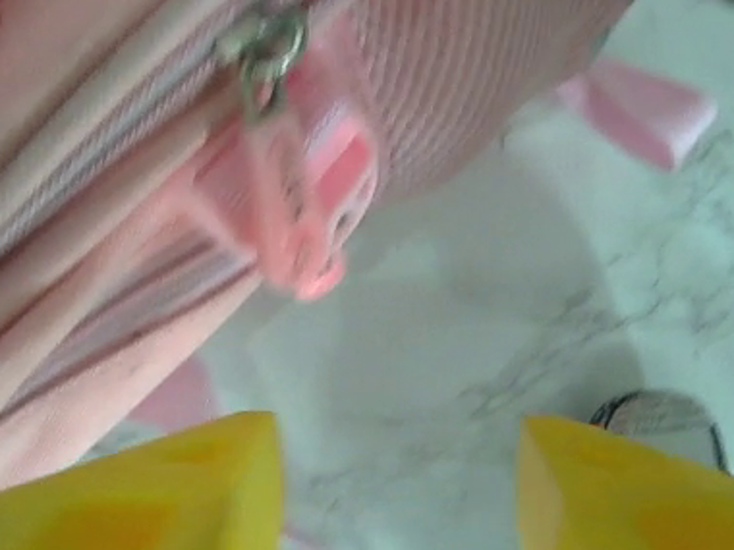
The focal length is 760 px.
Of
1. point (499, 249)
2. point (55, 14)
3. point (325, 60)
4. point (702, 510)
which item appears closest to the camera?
point (702, 510)

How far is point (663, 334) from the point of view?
31.1cm

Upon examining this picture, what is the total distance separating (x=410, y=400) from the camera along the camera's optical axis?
0.866 ft

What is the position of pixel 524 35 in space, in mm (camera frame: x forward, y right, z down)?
(152, 33, -50)

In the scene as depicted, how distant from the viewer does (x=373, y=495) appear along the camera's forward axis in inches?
10.09

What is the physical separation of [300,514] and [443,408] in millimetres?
60

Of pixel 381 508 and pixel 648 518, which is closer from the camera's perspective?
pixel 648 518

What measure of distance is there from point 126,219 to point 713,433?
23.9 centimetres

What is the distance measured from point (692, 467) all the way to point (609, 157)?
25.0 cm

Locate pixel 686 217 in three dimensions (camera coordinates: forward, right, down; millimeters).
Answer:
(322, 139, -25)

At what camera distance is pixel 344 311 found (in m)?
0.257

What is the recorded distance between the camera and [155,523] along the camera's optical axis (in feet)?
0.237

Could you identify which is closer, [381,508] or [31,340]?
[31,340]

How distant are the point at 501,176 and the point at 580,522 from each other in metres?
0.227

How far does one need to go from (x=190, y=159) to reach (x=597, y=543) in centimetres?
7.9

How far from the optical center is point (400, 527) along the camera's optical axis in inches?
10.20

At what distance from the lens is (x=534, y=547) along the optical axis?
3.57 inches

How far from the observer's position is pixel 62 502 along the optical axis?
0.072 m

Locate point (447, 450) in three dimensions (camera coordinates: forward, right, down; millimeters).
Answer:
(268, 28, 61)

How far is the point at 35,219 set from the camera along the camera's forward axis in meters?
0.109

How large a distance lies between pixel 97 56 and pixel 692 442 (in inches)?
9.56

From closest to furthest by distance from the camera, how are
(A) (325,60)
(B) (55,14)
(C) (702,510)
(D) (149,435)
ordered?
(C) (702,510) → (B) (55,14) → (A) (325,60) → (D) (149,435)

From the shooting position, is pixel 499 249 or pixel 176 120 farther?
pixel 499 249
